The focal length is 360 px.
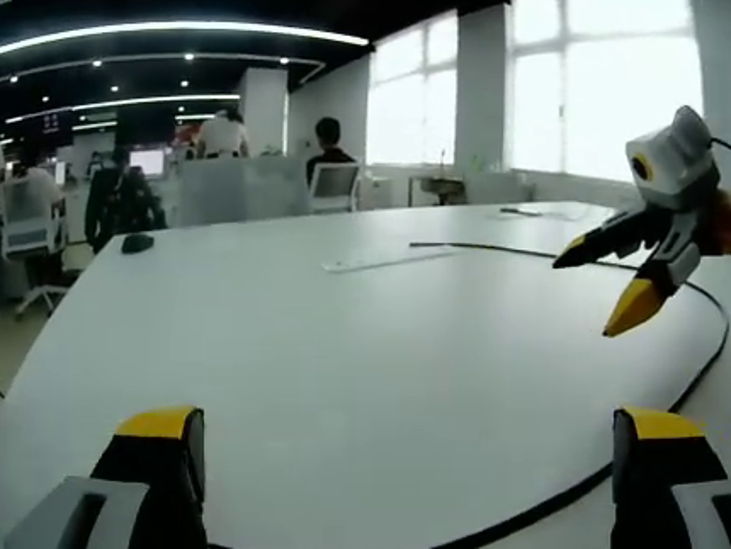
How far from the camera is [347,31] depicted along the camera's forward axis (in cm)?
410.7

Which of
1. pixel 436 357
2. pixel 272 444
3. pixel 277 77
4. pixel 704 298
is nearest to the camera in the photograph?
pixel 272 444

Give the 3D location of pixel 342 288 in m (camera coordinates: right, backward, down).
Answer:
(-0.033, -0.510, 0.019)

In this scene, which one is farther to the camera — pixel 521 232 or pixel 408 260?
pixel 521 232

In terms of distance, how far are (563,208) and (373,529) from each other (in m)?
1.76

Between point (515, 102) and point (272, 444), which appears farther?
point (515, 102)

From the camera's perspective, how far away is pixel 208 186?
3.558 ft

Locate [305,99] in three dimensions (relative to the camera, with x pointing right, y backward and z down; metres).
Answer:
(-1.149, -5.852, -3.096)

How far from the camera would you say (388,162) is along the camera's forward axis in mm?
4354

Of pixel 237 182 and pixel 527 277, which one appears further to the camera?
pixel 237 182

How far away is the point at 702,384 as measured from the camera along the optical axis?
0.700ft

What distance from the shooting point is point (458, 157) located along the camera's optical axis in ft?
10.88

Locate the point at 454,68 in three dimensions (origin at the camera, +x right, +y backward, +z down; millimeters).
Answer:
(866, -3158, -2096)

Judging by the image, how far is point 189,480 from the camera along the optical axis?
0.07 meters

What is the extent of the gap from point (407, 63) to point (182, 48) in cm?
345.9

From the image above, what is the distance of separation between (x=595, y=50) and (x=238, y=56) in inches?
194.22

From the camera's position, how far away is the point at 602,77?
1.94m

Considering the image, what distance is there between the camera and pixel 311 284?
52.3 centimetres

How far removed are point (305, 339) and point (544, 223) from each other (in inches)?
39.89

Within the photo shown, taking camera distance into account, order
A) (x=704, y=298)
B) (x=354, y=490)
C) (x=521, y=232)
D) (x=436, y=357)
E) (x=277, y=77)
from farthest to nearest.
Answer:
(x=277, y=77)
(x=521, y=232)
(x=704, y=298)
(x=436, y=357)
(x=354, y=490)

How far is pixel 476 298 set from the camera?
0.46 meters

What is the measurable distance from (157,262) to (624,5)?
3.12 m

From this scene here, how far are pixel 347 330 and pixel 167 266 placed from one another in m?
0.42
